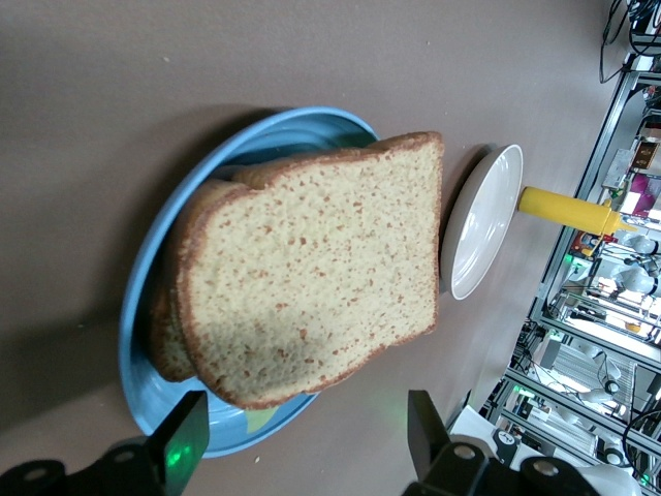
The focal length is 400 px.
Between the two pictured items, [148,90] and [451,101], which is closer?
[148,90]

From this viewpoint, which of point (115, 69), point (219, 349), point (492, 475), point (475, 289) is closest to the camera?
point (492, 475)

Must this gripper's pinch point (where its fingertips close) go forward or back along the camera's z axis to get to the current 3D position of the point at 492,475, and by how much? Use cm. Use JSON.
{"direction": "back", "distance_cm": 6.1}

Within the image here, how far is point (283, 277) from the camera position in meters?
0.174

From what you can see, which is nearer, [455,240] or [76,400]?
[76,400]

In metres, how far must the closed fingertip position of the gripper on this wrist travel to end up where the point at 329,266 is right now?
0.061

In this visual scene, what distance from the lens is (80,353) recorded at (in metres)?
0.165

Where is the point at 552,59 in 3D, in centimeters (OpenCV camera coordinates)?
(30.8, -27.2, 56.0)

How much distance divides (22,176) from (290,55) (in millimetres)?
128

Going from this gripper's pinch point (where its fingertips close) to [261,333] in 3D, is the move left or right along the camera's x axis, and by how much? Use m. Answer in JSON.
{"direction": "left", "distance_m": 0.021}

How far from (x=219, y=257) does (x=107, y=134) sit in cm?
6.0

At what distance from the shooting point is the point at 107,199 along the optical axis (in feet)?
0.501

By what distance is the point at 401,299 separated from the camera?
0.220 meters

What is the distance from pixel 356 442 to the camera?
0.478m

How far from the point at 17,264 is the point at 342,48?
0.187m

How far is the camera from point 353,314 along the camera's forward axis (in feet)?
0.666

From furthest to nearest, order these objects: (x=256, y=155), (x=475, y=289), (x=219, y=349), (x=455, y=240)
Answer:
(x=475, y=289) → (x=455, y=240) → (x=256, y=155) → (x=219, y=349)

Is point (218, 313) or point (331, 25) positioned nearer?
point (218, 313)

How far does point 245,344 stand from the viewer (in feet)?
0.552

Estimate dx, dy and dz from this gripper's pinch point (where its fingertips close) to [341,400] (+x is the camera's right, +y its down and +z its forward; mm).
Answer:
(18, 85, 233)

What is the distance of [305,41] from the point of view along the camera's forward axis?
0.660 ft

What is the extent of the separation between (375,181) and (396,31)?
13.1 centimetres

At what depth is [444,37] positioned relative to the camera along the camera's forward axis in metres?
0.306

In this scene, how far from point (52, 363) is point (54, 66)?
0.361 ft

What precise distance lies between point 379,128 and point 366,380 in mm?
268

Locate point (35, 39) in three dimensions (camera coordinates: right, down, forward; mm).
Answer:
(-90, -64, 120)

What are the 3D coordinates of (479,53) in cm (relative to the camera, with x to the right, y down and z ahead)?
(13.4, -18.3, 36.6)
